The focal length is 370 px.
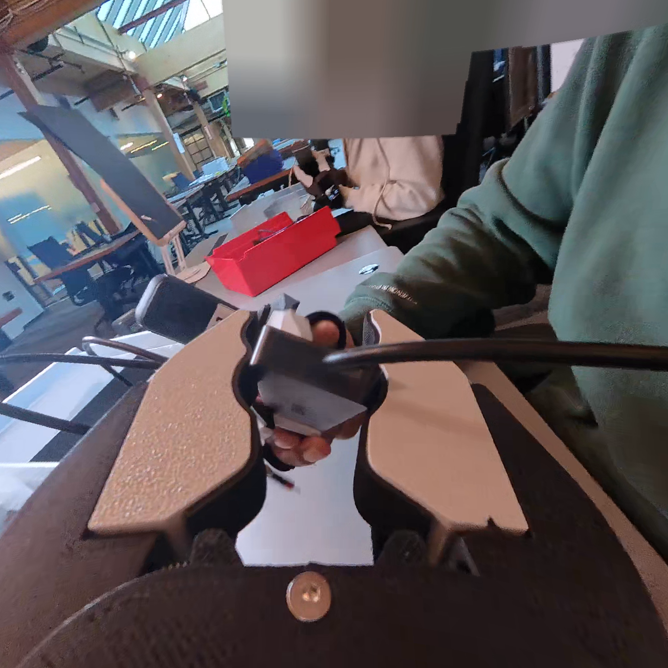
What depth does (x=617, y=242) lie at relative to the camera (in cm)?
24.0

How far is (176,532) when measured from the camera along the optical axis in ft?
0.197

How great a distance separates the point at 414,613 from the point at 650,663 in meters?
0.031

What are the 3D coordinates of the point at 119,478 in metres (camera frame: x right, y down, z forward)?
(-0.040, 0.027, 0.066)

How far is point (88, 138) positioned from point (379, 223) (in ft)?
2.935

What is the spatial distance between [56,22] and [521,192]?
5.924 meters

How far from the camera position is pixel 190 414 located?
0.081 m

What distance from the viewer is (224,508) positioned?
0.067 m

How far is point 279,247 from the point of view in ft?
2.802

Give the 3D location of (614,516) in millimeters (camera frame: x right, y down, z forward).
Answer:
(159, 105, 224)

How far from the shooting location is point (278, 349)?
99mm

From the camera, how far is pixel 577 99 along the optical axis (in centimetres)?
29.0

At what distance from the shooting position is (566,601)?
0.179 ft

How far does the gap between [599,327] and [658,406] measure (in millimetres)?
59

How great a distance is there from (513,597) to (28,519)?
7.7 cm

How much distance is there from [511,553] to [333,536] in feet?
0.785

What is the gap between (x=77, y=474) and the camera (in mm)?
66

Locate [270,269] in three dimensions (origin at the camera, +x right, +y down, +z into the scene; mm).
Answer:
(-152, -148, 857)
